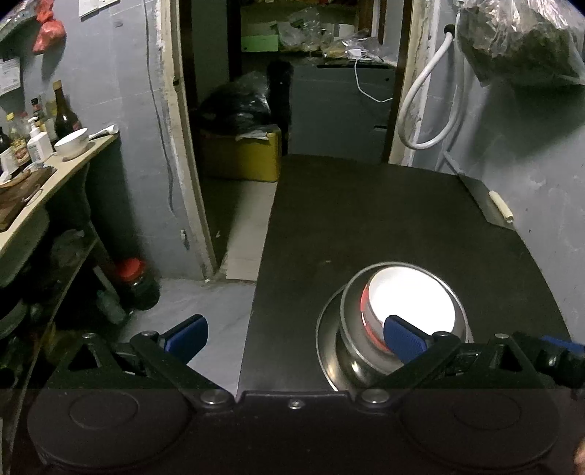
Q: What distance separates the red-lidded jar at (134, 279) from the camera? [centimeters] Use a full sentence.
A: The red-lidded jar at (134, 279) sits 100.9cm from the camera.
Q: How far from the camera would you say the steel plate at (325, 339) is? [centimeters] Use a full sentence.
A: In camera coordinates, the steel plate at (325, 339) has a depth of 23.8cm.
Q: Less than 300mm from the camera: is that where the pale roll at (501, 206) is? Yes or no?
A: no
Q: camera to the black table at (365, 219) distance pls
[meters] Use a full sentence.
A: The depth of the black table at (365, 219) is 0.414m.
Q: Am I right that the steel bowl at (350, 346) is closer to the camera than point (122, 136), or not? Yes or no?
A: yes
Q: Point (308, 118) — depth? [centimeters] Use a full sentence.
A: Point (308, 118) appears at a camera distance of 107.2cm.
